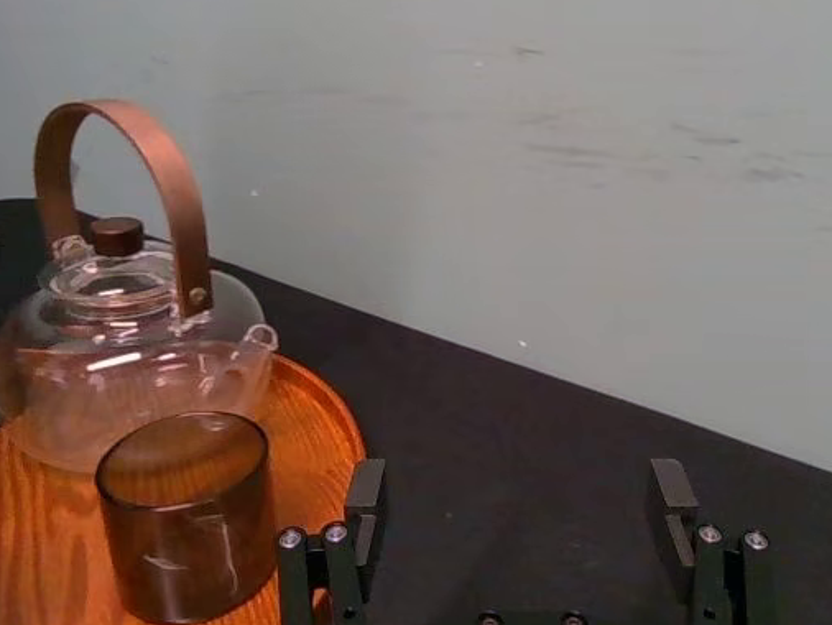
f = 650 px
The dark cup at <183, 484> lies at a distance from the tray at <43, 607> of about 2.6 inches.
Taking its longest dimension, the dark cup at <183, 484> measures about 3.4 inches.
